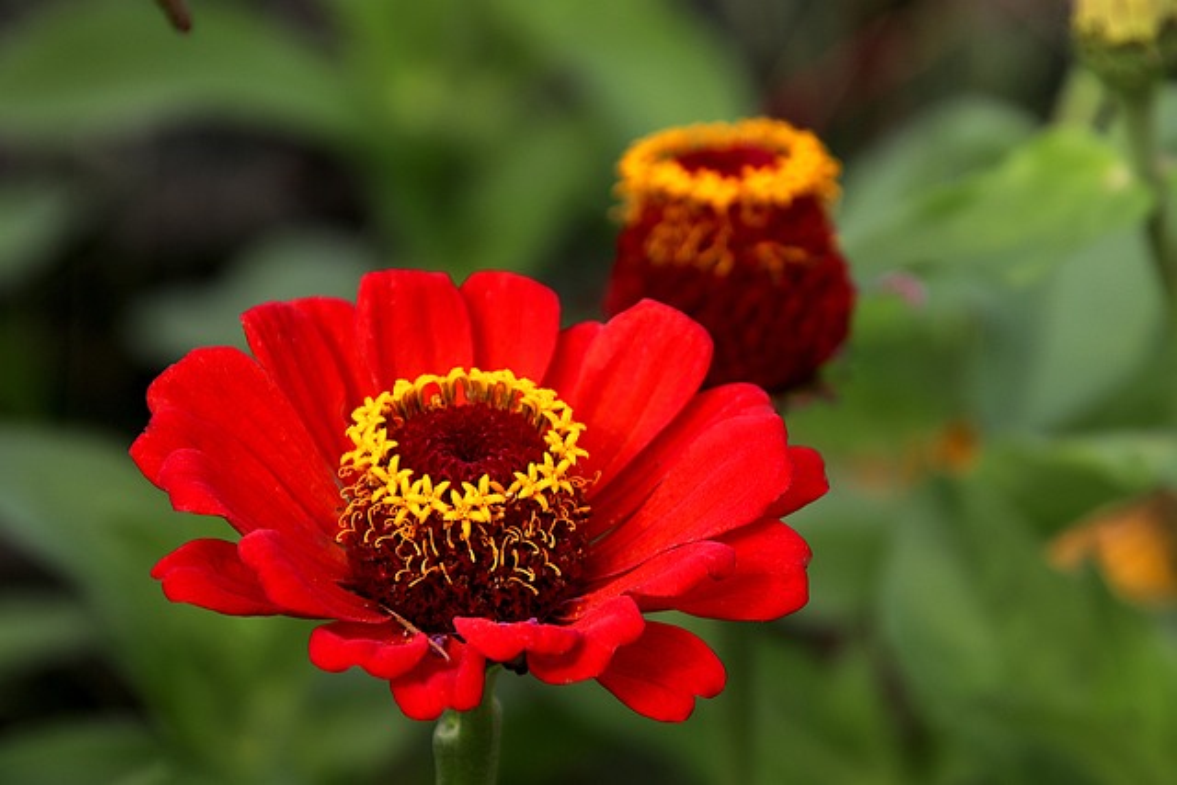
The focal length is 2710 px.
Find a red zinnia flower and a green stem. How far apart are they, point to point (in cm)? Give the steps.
Red zinnia flower: at (479, 491), depth ≈ 24.9 cm
Green stem: at (1152, 179), depth ≈ 32.4 cm
Gap in the image plane ≈ 8.5 cm
Depth gap = 32.4 - 24.9 = 7.5 cm
Straight-line distance = √(gap in the image plane² + depth gap²) = √(8.5² + 7.5²) = 11.3 cm
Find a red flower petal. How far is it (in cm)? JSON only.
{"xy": [234, 445], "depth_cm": 24.6}
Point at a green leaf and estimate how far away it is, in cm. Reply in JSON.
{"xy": [1012, 212], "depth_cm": 32.5}
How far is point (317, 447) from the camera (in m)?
0.258
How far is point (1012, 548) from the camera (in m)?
0.343
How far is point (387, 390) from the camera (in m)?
0.265
